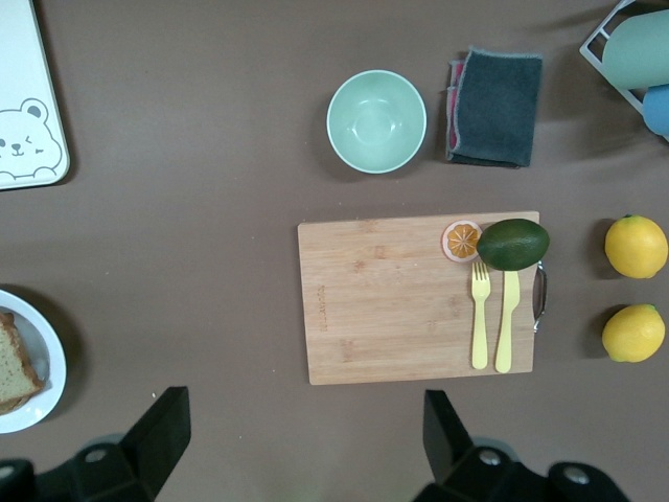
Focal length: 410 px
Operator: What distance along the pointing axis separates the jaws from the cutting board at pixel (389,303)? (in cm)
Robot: around 40.0 centimetres
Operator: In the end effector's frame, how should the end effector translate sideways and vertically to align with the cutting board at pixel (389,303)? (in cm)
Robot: 8.8 centimetres right, 5.8 centimetres down
